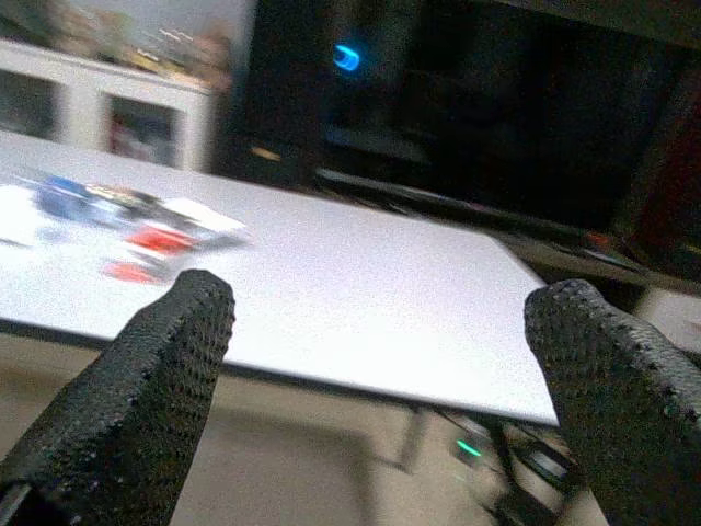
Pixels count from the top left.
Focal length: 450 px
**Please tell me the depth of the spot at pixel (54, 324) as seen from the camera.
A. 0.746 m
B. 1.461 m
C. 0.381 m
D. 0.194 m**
C. 0.381 m

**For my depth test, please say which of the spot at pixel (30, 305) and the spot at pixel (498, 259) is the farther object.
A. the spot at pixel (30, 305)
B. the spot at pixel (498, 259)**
B. the spot at pixel (498, 259)

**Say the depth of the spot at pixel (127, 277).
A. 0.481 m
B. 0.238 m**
A. 0.481 m

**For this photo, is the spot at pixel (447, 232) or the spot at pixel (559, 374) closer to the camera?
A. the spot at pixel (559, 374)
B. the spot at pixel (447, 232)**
A. the spot at pixel (559, 374)

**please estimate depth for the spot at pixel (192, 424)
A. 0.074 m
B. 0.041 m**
A. 0.074 m

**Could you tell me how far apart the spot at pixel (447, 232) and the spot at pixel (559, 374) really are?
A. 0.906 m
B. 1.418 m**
A. 0.906 m

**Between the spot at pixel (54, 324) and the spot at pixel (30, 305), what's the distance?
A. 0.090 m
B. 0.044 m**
B. 0.044 m

